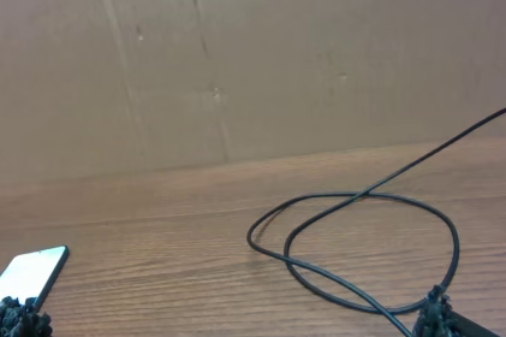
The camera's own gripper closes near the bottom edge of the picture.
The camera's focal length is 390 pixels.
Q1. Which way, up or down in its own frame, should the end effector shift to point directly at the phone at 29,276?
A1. Go down.

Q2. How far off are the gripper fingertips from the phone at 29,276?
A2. About 437 millimeters from the phone at 29,276.

